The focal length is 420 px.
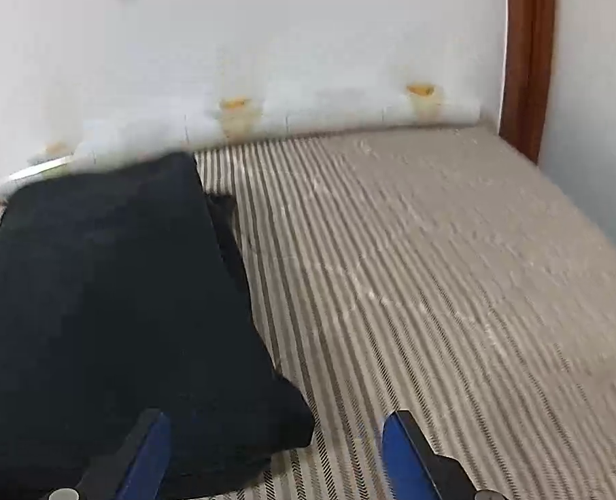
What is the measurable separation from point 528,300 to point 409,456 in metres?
0.26

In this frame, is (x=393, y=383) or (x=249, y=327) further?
(x=393, y=383)

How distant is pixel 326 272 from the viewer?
1.096 feet

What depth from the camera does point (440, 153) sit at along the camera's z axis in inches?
19.69

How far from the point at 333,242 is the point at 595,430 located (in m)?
0.26

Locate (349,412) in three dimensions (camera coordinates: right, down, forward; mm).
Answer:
(26, 96, 236)

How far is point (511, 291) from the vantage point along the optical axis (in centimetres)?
30.9

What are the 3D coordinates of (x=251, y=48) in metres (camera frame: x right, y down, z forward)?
(-0.069, -0.272, 0.513)

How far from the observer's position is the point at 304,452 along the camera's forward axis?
0.22 metres

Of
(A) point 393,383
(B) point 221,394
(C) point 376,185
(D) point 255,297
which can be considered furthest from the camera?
(C) point 376,185

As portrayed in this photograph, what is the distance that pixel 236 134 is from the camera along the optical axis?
52.2 cm

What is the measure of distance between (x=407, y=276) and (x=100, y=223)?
0.24 meters

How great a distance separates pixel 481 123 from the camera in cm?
59.7

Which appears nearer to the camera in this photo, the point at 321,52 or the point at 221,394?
the point at 221,394

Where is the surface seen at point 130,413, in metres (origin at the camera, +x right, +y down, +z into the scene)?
(-0.084, 0.076, 0.175)

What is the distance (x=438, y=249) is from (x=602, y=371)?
0.569ft

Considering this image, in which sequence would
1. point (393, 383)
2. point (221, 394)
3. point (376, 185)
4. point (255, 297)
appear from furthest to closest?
point (376, 185) → point (255, 297) → point (393, 383) → point (221, 394)

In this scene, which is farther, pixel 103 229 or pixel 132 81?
pixel 132 81

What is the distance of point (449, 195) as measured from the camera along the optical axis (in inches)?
16.64

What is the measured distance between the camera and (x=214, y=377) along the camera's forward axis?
18.9 cm

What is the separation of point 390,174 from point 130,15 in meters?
0.39

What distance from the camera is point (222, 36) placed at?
495 mm

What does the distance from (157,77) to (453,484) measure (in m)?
0.56
